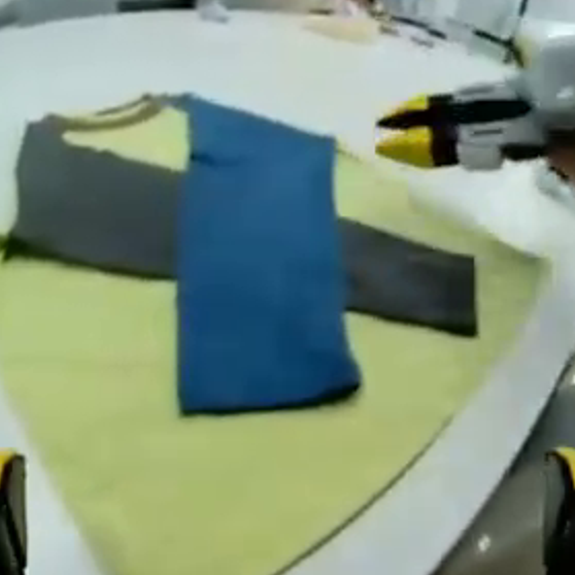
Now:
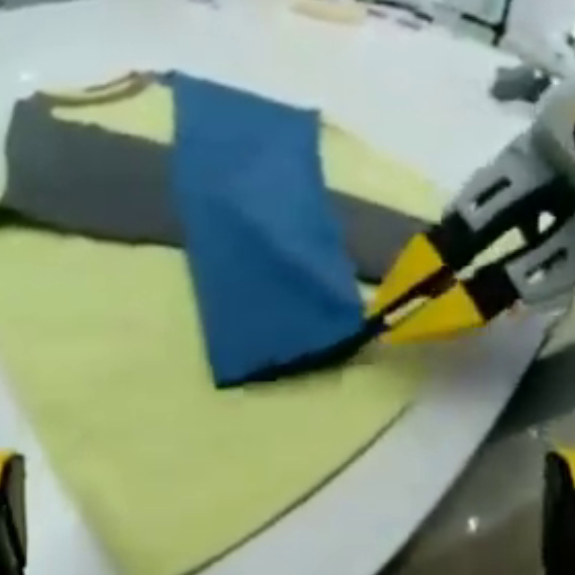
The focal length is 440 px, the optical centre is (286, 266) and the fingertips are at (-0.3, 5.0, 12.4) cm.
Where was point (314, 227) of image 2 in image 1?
[325, 258]
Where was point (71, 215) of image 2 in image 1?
[81, 246]
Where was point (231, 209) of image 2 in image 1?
[242, 237]
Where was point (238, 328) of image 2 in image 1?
[251, 363]
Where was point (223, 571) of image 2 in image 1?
out of view
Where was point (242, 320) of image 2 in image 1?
[255, 355]
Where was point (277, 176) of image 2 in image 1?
[288, 204]
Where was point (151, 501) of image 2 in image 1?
[166, 541]
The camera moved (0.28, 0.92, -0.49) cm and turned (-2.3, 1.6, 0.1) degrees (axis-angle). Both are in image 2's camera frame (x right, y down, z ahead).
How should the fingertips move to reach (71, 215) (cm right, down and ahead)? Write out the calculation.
Same point in image 1: (81, 246)
Lens distortion: too large to triangulate
Depth by eye ≈ 25.4 cm
Right of the camera ≈ -13.6 cm
Down from the camera ≈ -3.2 cm
From the fingertips = (right, down, depth) - fingertips = (-13.6, -3.2, 25.4) - (-0.3, 5.0, 12.4) = (-13.3, -8.2, 13.0) cm
Would closing now pinch that exact spot? no
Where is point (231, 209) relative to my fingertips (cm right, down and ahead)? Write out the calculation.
Same point in image 1: (242, 237)
Lens distortion: too large to triangulate
Depth by eye ≈ 29.0 cm
Right of the camera = (x - centre x) × depth / focal length = (231 - 286) × 29.0 / 440 = -3.6 cm
Down from the camera = (y - centre y) × depth / focal length = (209 - 266) × 29.0 / 440 = -3.8 cm
From the fingertips = (right, down, depth) - fingertips = (-3.6, -3.8, 29.0) - (-0.3, 5.0, 12.4) = (-3.3, -8.8, 16.6) cm
Would closing now pinch that exact spot? no
